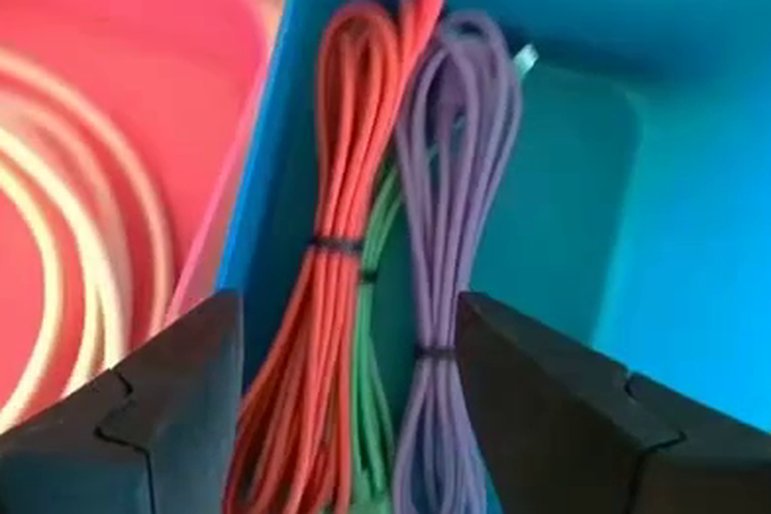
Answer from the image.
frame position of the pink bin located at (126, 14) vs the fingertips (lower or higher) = Higher
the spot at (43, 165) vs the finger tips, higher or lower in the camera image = Higher
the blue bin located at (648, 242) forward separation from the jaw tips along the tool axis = 8.3 centimeters
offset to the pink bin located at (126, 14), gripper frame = Left by 6.3 centimeters; up by 4.3 centimeters; forward by 10.9 centimeters
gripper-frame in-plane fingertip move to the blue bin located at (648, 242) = Right by 9.7 centimeters; down by 2.2 centimeters
